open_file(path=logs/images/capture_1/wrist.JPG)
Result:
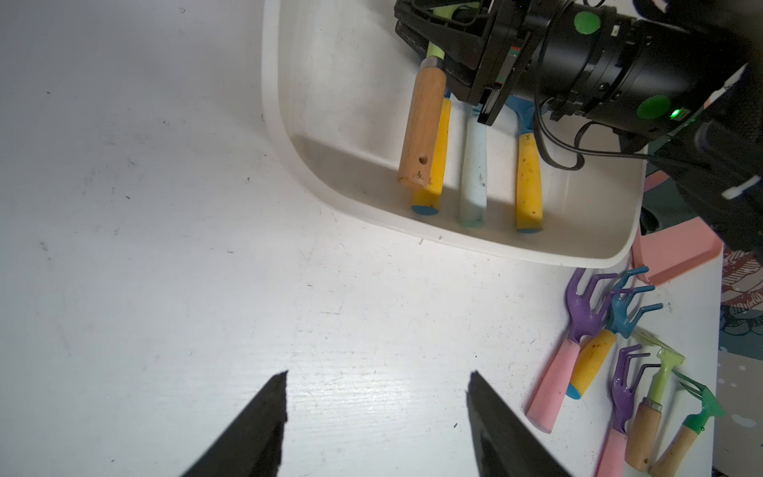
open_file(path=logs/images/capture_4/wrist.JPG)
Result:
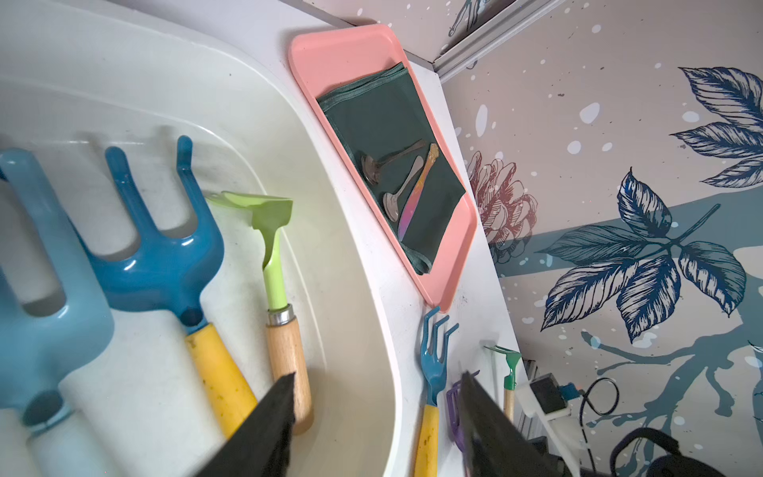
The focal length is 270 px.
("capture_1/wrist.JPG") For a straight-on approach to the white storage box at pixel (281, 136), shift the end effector 4.9 cm to the left and 6.7 cm up.
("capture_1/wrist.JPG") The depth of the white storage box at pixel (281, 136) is 13.7 cm.
